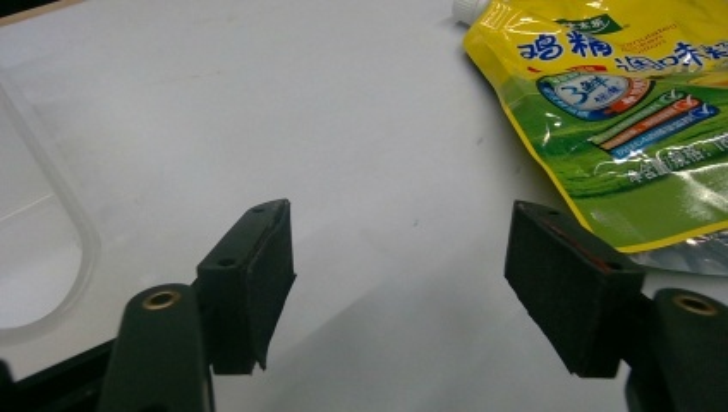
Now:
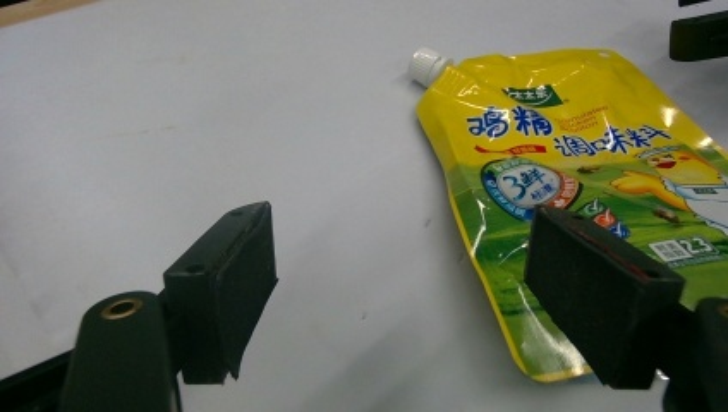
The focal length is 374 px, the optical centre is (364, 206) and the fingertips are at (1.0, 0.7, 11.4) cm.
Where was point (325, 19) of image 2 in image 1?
out of view
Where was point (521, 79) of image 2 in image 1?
[574, 11]
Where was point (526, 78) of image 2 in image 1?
[579, 10]
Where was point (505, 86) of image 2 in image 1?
[557, 18]
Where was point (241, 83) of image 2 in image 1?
[286, 33]
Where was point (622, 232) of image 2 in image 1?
[710, 111]
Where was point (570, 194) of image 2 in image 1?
[641, 91]
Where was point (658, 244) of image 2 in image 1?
out of view
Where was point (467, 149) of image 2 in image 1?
[519, 69]
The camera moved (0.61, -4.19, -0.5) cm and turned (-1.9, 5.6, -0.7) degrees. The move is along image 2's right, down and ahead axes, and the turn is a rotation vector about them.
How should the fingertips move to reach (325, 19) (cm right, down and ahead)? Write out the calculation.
Match in image 1: out of view, so can't triangulate
Depth by eye ≈ 28.5 cm
Right of the camera = (x - centre x) * depth / focal length = (325 - 364) * 28.5 / 374 = -3.0 cm
Down from the camera = (y - centre y) * depth / focal length = (19 - 206) * 28.5 / 374 = -14.2 cm
Offset = (right, down, depth) - fingertips = (-3.0, -14.2, 28.5) - (1.0, 0.7, 11.4) = (-4.0, -14.9, 17.1) cm
Between the fingers? no
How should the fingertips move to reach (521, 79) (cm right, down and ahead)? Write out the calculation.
Match in image 1: (574, 11)
Lens distortion: small
With the camera's turn undone = (574, 11) rotated by (1.9, -5.6, 0.7) degrees = (534, 7)
Disparity in y = 7 - 79 = -72 px
Pixels from centre = 7 - 206 = -199 px
Depth = (focal length * move down - pixels from centre * move ahead) / disparity = (374 * (-4.19) - (-199) * (-0.5)) / (-72) = (-1567.06 - 99.5) / (-72) = -1666.56 / (-72) = 23.1 cm
Right of the camera = (x - centre x) * depth / focal length = (521 - 364) * 23.1 / 374 = 9.7 cm
Down from the camera = (y - centre y) * depth / focal length = (79 - 206) * 23.1 / 374 = -7.8 cm
Offset = (right, down, depth) - fingertips = (9.7, -7.8, 23.1) - (1.0, 0.7, 11.4) = (8.7, -8.5, 11.7) cm
Between the fingers? no
